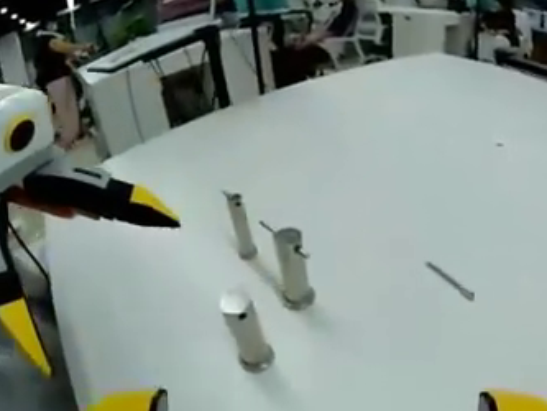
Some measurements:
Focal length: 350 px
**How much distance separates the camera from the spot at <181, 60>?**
Relative to the camera, the spot at <181, 60> sits at a depth of 2.0 m.

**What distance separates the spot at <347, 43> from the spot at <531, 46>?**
A string stretched from the spot at <347, 43> to the spot at <531, 46> would measure 3.0 m.

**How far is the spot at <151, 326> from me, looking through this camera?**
The estimated depth of the spot at <151, 326> from the camera is 0.3 m.

